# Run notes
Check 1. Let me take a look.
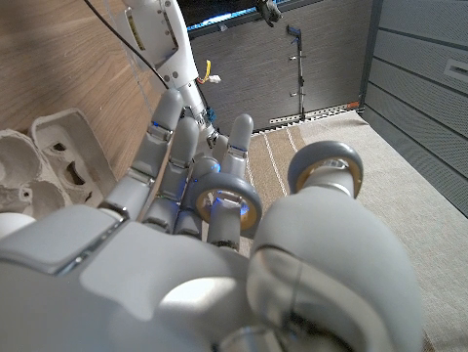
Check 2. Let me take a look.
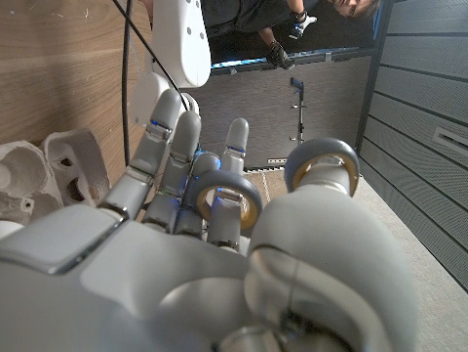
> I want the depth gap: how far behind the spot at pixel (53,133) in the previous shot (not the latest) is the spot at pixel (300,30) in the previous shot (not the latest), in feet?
Roughly 5.2 ft.
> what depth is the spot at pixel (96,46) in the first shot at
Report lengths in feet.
It's roughly 1.5 ft from the lens.
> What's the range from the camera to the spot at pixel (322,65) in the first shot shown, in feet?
Maybe 6.7 ft.
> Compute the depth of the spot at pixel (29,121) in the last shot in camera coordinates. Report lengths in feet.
Roughly 0.8 ft.
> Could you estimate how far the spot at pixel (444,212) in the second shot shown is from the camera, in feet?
The camera is 4.7 ft from the spot at pixel (444,212) in the second shot shown.
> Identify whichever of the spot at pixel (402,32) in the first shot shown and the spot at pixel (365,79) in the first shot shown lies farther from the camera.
That's the spot at pixel (365,79) in the first shot shown.
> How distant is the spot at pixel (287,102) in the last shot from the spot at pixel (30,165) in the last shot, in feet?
Somewhere around 6.9 ft.
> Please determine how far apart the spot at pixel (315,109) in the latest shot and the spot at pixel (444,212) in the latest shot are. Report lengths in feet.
About 3.9 ft apart.
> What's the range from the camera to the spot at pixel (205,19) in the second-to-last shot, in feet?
Estimated at 5.9 ft.
